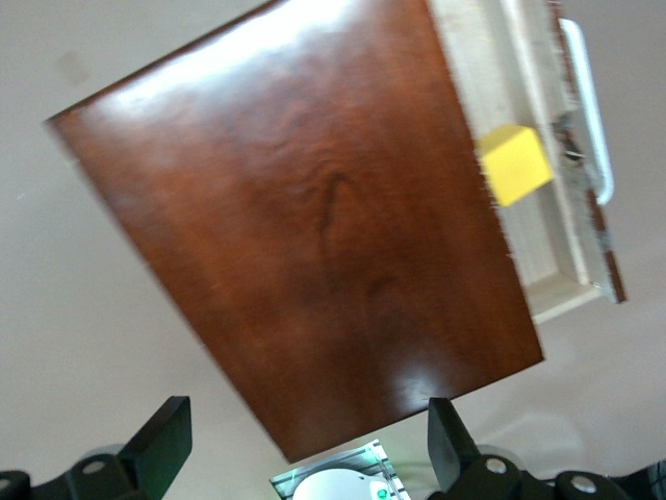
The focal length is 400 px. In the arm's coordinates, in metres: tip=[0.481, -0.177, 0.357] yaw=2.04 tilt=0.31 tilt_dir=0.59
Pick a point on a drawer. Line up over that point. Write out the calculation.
Drawer: at (541, 261)
Going straight down, the gripper lands at: (314, 259)
Gap right in the picture ≈ 0.231 m
Gap up in the picture ≈ -0.048 m
Picture right, in the arm's axes = (cos(yaw), sin(yaw)) = (cos(2.04), sin(2.04)) = (-0.452, 0.892)
Picture up, in the arm's axes = (-sin(yaw), cos(yaw)) = (-0.892, -0.452)
Move = gap right × picture right + gap up × picture up = 0.231 × (-0.452, 0.892) + (-0.048) × (-0.892, -0.452) = (-0.062, 0.228) m
Target = tip + move = (0.481, -0.177) + (-0.062, 0.228) = (0.419, 0.051) m
Length of the move = √((-0.062)² + 0.228²) = 0.236 m
Already lined up (within 0.02 m)? 0.236 ≥ 0.02, so no
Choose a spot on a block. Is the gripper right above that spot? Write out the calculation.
Block: at (516, 165)
Going straight down, the gripper lands at: (314, 259)
Gap right in the picture ≈ 0.175 m
Gap up in the picture ≈ 0.057 m
Picture right, in the arm's axes = (cos(yaw), sin(yaw)) = (cos(2.04), sin(2.04)) = (-0.452, 0.892)
Picture up, in the arm's axes = (-sin(yaw), cos(yaw)) = (-0.892, -0.452)
Move = gap right × picture right + gap up × picture up = 0.175 × (-0.452, 0.892) + 0.057 × (-0.892, -0.452) = (-0.130, 0.130) m
Target = tip + move = (0.481, -0.177) + (-0.130, 0.130) = (0.351, -0.047) m
Length of the move = √((-0.130)² + 0.130²) = 0.184 m
Lined up (within 0.02 m)? 0.184 ≥ 0.02, so no
